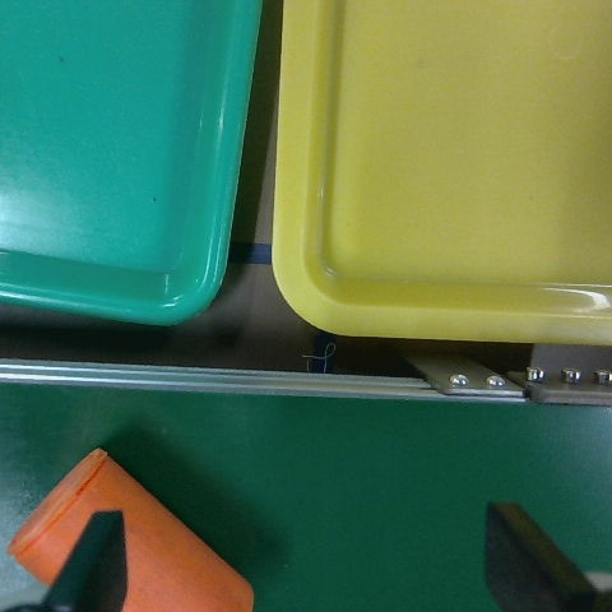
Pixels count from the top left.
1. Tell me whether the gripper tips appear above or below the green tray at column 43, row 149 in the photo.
below
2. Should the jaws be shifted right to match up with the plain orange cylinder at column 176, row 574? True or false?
false
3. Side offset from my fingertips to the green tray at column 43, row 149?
left 11.1 cm
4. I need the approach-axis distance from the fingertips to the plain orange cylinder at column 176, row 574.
about 4.2 cm
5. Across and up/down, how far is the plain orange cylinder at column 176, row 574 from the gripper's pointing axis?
left 4.0 cm; down 4.1 cm
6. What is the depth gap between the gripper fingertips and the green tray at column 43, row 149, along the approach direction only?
about 12.8 cm
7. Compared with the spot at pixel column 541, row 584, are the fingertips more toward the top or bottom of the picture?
top
